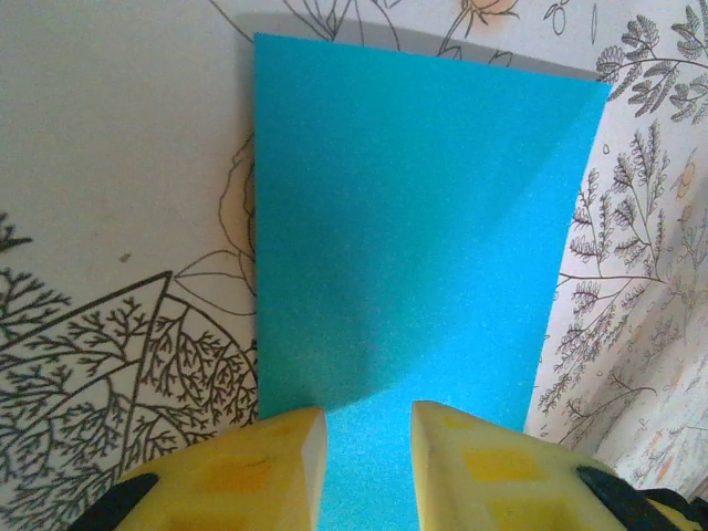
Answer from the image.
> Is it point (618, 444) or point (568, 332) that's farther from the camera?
Point (618, 444)
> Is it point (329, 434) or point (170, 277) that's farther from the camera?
Point (329, 434)
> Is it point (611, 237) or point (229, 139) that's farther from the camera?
Point (611, 237)
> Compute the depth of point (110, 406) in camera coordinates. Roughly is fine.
About 0.07 metres
